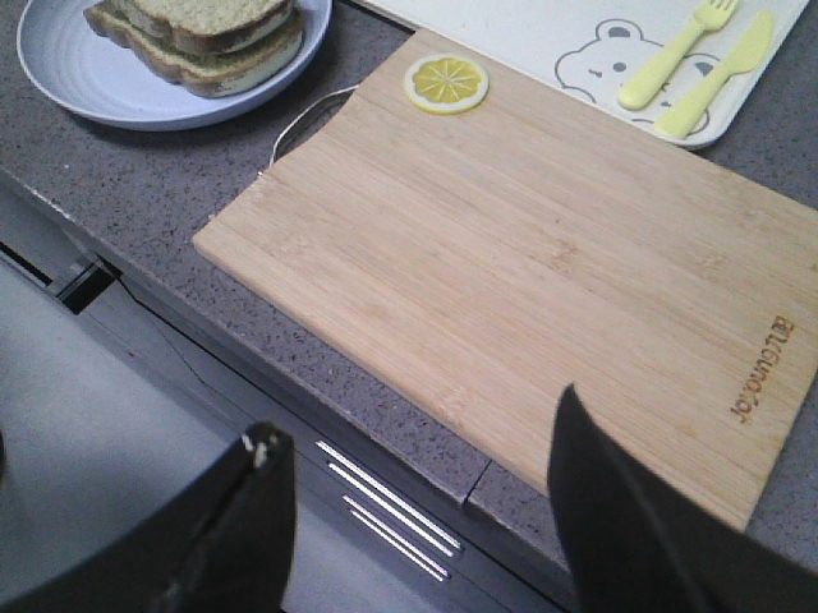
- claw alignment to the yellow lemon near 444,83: right by 2 centimetres, up by 5 centimetres
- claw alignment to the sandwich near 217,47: left by 13 centimetres, up by 8 centimetres
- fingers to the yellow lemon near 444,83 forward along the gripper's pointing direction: 36 centimetres
